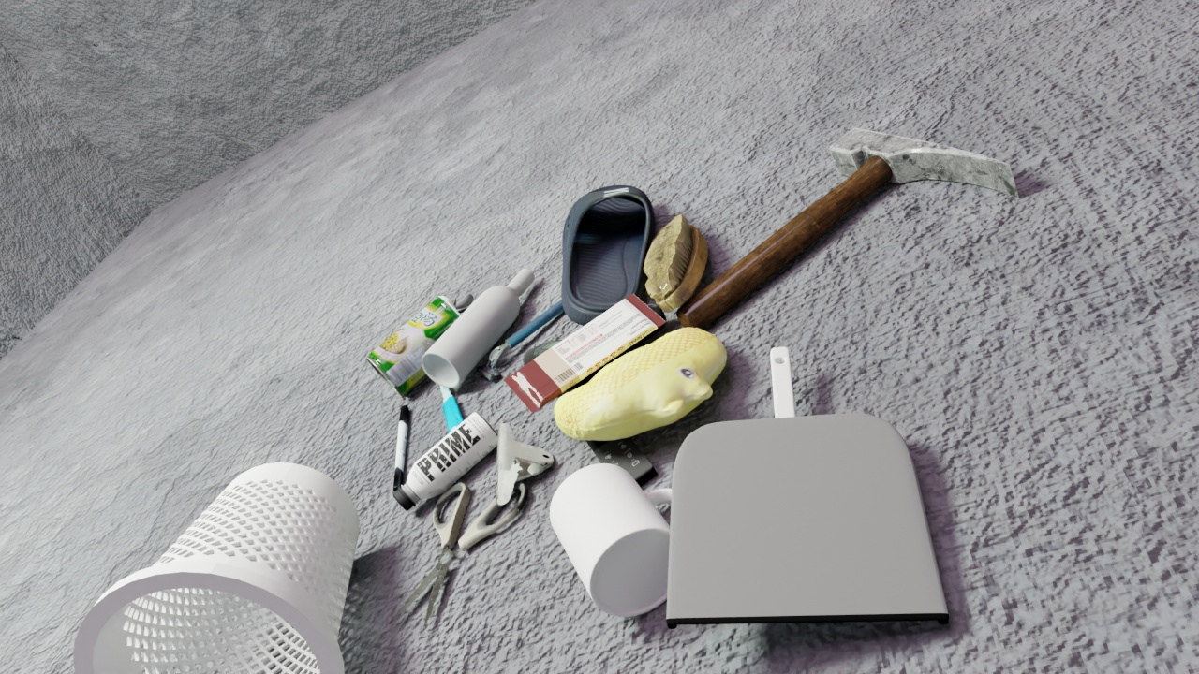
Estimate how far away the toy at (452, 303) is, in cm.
115.9
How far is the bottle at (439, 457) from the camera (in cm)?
85.4
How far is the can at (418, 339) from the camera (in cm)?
105.7
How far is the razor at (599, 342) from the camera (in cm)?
87.8
